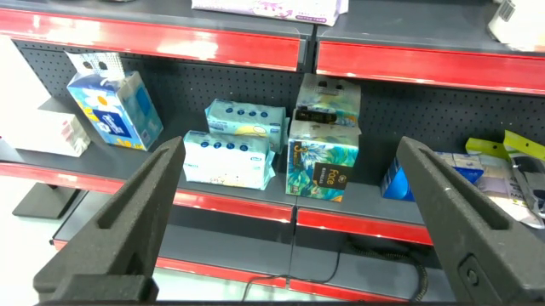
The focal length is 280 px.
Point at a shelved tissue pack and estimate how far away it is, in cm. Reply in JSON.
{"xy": [227, 161], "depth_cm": 61.5}
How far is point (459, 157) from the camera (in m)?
0.569
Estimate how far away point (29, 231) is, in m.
1.361
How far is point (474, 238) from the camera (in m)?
0.082
